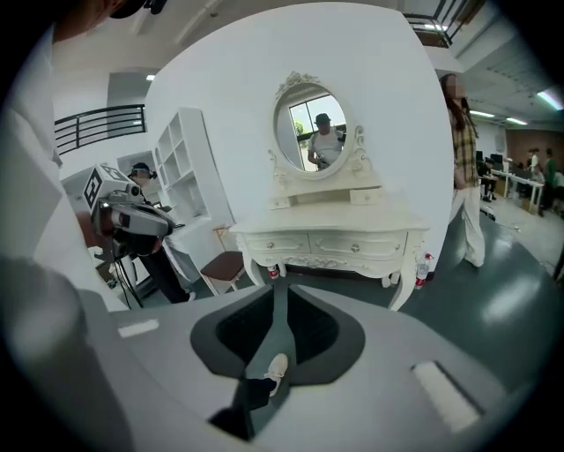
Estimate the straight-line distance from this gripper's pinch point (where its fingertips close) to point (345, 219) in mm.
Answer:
469

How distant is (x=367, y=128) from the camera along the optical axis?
0.571m

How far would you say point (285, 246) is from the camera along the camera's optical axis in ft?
2.053

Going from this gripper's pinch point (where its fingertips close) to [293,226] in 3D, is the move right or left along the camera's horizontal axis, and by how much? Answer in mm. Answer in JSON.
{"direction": "right", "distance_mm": 52}

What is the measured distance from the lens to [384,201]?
556mm

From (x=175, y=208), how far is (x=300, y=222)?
5.344ft

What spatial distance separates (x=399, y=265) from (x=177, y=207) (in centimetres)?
204.4

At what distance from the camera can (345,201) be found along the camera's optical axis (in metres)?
0.696

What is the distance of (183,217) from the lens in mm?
1469

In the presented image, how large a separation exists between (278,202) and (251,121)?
647 mm

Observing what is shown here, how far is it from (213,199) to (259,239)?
32.70 inches

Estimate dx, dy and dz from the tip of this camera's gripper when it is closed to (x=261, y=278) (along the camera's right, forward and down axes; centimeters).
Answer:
(-15.6, 83.9, 35.7)

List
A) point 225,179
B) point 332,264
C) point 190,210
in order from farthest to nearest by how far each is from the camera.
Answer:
point 190,210 → point 225,179 → point 332,264

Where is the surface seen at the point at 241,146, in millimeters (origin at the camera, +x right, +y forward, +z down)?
(-340, 961, -625)

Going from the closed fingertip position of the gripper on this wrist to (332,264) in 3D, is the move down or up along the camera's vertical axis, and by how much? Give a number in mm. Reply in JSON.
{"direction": "down", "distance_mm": 126}

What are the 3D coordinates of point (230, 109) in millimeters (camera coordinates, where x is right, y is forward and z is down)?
(-428, 843, -930)

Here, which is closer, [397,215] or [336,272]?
[397,215]

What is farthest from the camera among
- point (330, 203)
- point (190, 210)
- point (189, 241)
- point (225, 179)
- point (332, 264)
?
point (190, 210)

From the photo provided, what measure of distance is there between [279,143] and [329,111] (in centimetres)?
37.5

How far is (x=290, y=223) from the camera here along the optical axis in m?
0.590

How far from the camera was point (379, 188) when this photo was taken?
0.553m

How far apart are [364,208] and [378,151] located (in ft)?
1.247

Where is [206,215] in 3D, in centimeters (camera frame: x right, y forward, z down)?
(-82.2, 131.6, -8.3)

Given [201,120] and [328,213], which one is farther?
[201,120]

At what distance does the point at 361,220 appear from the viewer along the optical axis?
18.06 inches

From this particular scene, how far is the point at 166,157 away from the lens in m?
1.178

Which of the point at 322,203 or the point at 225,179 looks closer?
the point at 322,203
